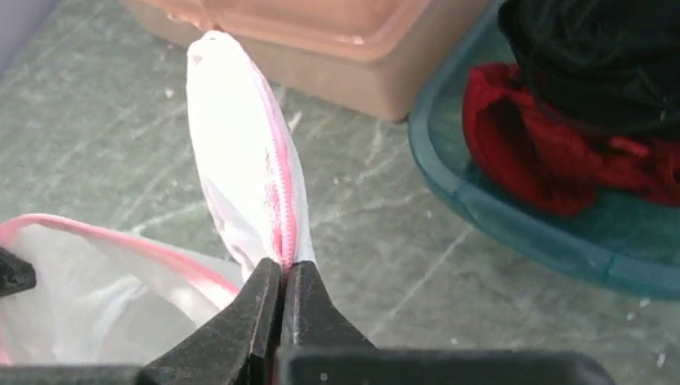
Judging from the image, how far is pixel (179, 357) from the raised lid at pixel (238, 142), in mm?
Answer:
83 mm
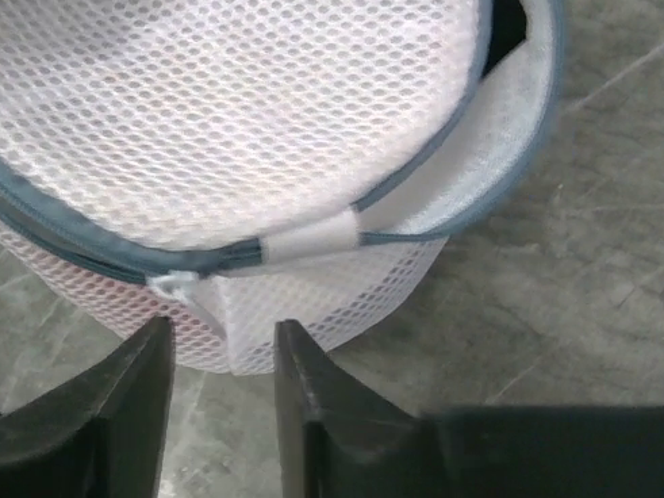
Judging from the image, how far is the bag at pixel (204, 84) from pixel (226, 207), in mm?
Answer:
34 mm
